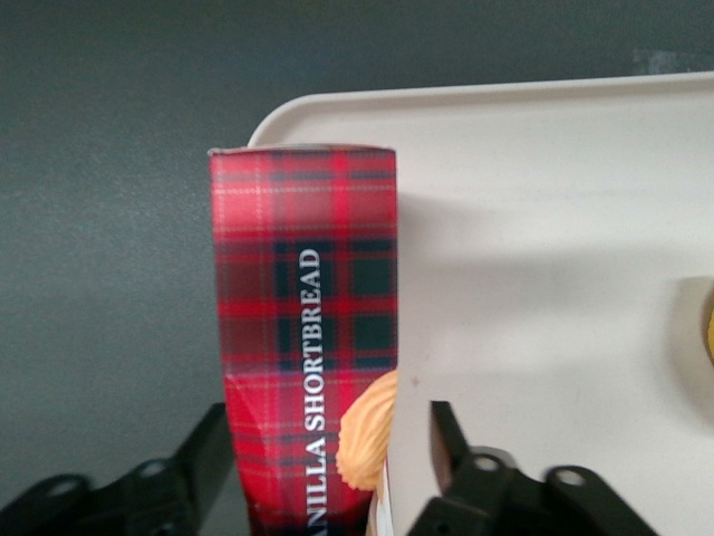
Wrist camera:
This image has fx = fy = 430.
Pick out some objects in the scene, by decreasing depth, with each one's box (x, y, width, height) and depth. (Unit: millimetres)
- white plastic tray: [250, 74, 464, 462]; 203 mm
- yellow object: [336, 371, 62, 125]; 97 mm

